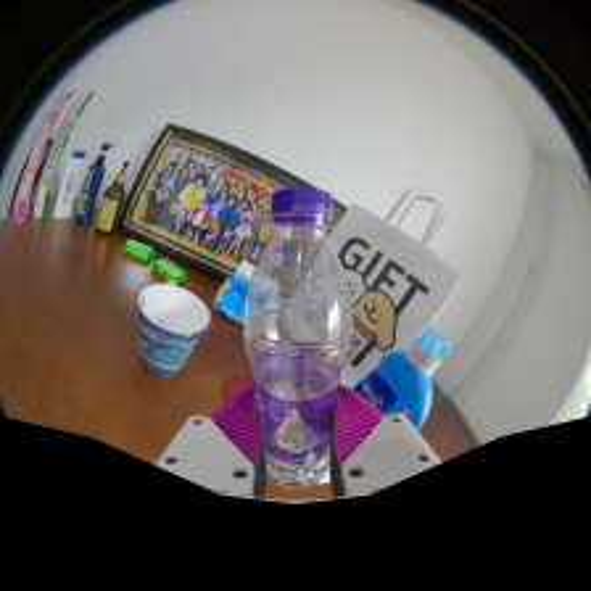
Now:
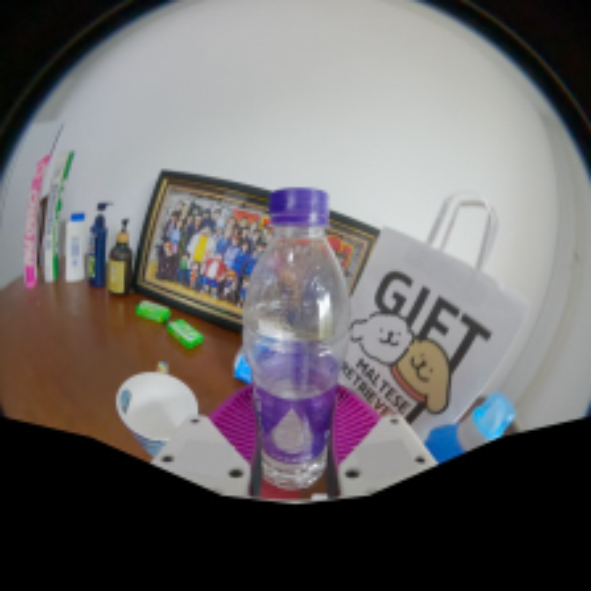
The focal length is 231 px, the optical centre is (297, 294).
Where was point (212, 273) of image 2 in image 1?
[197, 220]
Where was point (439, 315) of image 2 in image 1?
[389, 272]
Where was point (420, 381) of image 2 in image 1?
[371, 322]
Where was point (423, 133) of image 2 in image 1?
[401, 137]
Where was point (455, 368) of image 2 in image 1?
[399, 312]
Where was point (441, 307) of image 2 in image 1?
[391, 267]
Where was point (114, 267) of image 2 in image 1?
[107, 206]
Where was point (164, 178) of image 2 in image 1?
[169, 131]
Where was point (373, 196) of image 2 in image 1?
[345, 179]
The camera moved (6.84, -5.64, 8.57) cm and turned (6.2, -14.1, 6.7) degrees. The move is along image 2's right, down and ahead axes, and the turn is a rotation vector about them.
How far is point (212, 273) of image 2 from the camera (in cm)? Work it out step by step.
Same point in image 1: (197, 220)
Lens distortion: too large to triangulate
Depth ≈ 53.6 cm
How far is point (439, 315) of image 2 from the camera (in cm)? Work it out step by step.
Same point in image 1: (389, 272)
Lens distortion: too large to triangulate
Depth ≈ 29.2 cm
